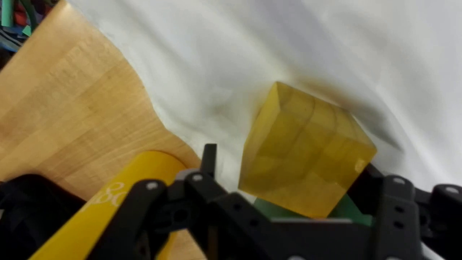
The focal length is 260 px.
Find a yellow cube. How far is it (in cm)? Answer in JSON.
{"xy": [307, 148], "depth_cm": 12.1}
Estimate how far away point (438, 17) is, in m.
0.128
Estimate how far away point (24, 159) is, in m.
0.269
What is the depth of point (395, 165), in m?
0.165
